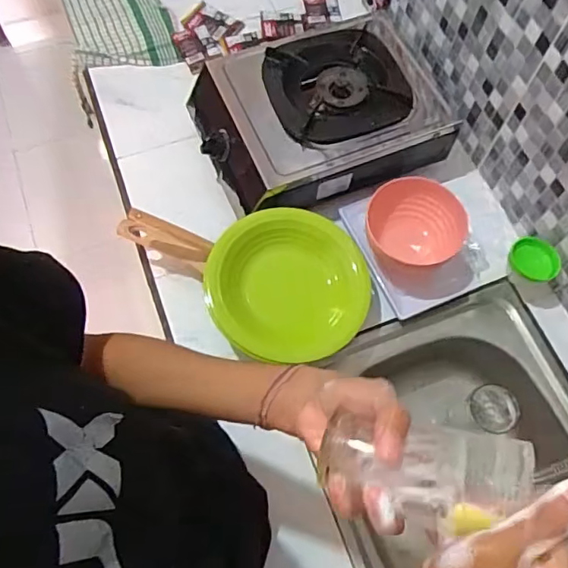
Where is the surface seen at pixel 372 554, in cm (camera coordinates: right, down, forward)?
(11.8, 36.0, 69.9)

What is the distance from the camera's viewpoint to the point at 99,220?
202.6 centimetres

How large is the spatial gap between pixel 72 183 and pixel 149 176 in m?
1.230

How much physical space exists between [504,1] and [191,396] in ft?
2.239

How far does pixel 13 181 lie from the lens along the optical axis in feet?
6.420

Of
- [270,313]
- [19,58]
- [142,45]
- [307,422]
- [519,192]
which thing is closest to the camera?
[307,422]

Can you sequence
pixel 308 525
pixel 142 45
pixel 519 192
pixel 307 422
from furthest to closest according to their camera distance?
1. pixel 142 45
2. pixel 519 192
3. pixel 308 525
4. pixel 307 422

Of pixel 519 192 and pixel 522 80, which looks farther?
pixel 519 192

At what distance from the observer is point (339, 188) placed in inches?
33.32

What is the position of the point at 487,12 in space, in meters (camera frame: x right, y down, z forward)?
(0.297, -0.396, 0.766)

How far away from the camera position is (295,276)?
75.0 centimetres

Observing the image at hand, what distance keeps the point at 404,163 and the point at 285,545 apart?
0.626 m

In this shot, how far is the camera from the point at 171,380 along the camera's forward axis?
1.530ft

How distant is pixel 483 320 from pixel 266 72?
1.696 ft

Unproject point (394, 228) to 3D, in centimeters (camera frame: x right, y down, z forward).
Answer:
(17.4, -8.7, 82.6)

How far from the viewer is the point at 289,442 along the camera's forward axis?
2.490ft

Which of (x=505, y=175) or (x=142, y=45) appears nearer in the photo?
(x=505, y=175)

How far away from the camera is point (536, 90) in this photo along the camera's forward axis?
0.722m

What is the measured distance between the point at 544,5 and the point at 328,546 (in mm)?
754

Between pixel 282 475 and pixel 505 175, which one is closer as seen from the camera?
pixel 282 475

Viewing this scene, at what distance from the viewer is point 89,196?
2007mm

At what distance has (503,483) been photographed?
0.322 m

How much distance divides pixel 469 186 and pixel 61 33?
167.8 cm
